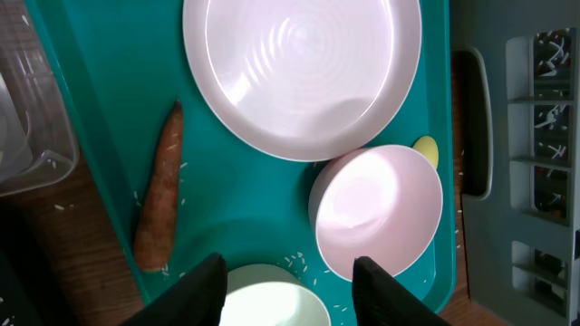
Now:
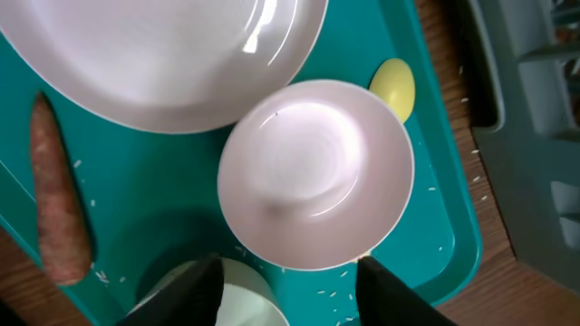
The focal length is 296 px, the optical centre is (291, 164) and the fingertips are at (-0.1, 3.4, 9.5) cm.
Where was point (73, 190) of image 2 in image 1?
[177, 188]
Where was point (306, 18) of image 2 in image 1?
[386, 97]
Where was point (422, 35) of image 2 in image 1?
[451, 124]
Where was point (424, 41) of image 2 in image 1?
[451, 128]
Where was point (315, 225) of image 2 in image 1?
[348, 247]
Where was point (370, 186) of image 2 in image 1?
[397, 224]
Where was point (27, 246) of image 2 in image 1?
[121, 232]
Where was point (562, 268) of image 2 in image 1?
[505, 304]
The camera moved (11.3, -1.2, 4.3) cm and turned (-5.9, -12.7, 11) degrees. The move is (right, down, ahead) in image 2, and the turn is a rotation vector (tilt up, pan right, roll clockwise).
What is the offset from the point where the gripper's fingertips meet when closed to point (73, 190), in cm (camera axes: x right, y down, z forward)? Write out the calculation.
Same point in image 1: (177, 188)
Lens distortion: small
Corrected for the turn = (177, 188) rotated by (5.9, 12.7, -11) degrees = (251, 171)
Parallax in x = 251 − 73 = 178 px
Pixels from centre = 251 − 291 = -40 px
Depth = (focal length × move right − pixels from centre × move ahead) / parallax = (296 × 11.3 − (-40) × 4.3) / 178 = (3344.8 − (-172)) / 178 = 3516.8 / 178 = 19.8 cm
Right of the camera ≈ -14.8 cm
Down from the camera ≈ 1.8 cm
Offset = (right, down, depth) − fingertips = (-14.8, 1.8, 19.8) − (-0.1, 3.4, 9.5) = (-14.7, -1.6, 10.3) cm
If I closed now, would that point be between the fingertips? no
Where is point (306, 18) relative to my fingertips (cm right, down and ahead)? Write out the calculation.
Same point in image 1: (386, 97)
Lens distortion: small
Corrected for the turn = (386, 97) rotated by (5.9, 12.7, -11) degrees = (449, 29)
Parallax in x = 449 − 306 = 143 px
Pixels from centre = 449 − 291 = 158 px
Depth = (focal length × move right − pixels from centre × move ahead) / parallax = (296 × 11.3 − 158 × 4.3) / 143 = (3344.8 − 679.4) / 143 = 2665.4 / 143 = 18.6 cm
Right of the camera = (x − centre x) × depth / focal length = (306 − 291) × 18.6 / 296 = 0.9 cm
Down from the camera = (y − centre y) × depth / focal length = (18 − 164) × 18.6 / 296 = -9.2 cm
Offset = (right, down, depth) − fingertips = (0.9, -9.2, 18.6) − (-0.1, 3.4, 9.5) = (1.0, -12.6, 9.1) cm
If I closed now, would that point be between the fingertips? no
